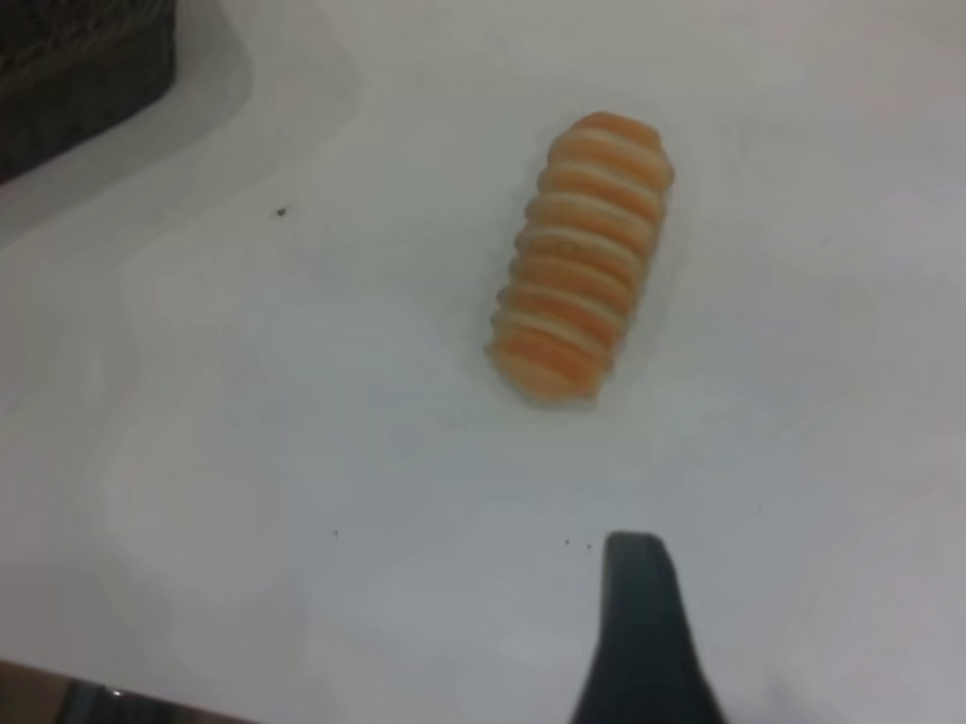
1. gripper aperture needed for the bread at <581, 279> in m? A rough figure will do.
0.06 m
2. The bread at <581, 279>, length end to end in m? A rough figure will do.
0.15 m
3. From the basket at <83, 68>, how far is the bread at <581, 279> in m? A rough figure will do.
0.27 m
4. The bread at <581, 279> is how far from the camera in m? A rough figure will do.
0.41 m
